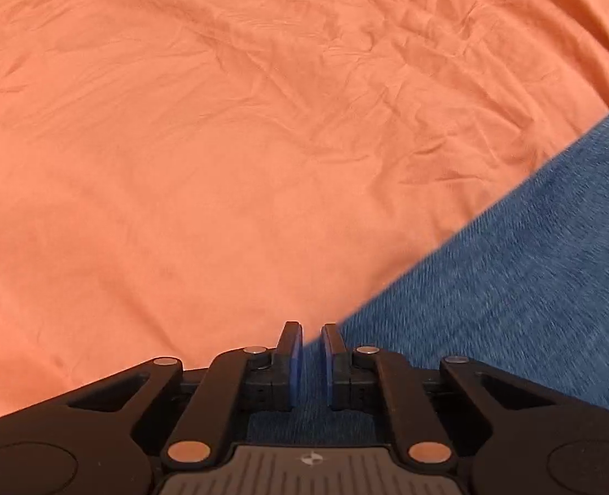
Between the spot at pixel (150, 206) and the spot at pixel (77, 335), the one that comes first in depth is the spot at pixel (77, 335).
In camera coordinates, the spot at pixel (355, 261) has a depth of 19.2 cm.
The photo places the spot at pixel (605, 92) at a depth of 23.6 cm.
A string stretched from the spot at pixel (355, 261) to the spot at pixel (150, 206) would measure 11.9 cm.
